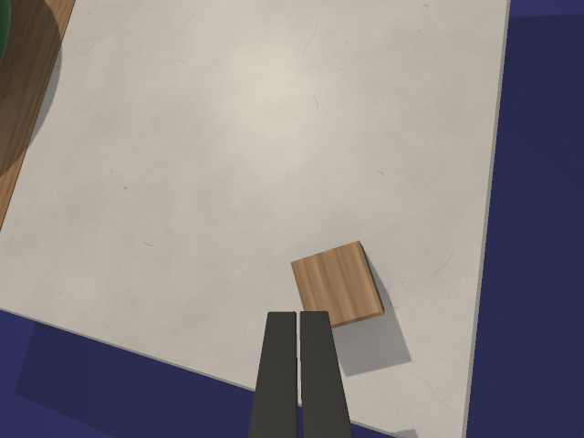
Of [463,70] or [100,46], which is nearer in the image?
[463,70]

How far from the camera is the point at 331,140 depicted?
0.563 ft

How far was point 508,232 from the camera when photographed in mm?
866

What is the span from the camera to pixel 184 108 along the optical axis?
20.2cm

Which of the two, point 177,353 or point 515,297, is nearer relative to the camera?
point 177,353

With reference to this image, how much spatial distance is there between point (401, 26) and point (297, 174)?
0.096 meters

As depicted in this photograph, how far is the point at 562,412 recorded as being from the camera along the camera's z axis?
0.764m

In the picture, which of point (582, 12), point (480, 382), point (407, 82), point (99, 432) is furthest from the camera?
point (99, 432)

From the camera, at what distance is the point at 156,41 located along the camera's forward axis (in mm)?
220

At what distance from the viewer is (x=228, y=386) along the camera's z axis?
99.1 cm

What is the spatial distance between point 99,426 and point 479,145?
1.377 metres

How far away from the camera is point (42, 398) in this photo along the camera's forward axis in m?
1.164

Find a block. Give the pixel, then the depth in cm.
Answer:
(338,285), 12.8 cm

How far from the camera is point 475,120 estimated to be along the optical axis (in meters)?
0.154

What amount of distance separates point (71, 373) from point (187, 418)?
0.478 m

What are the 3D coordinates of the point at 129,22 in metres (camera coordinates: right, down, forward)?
(-0.114, -0.138, 0.231)

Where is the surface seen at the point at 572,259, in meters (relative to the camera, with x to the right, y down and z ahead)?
(0.695, 0.101, 0.816)

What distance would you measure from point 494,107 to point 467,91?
14mm
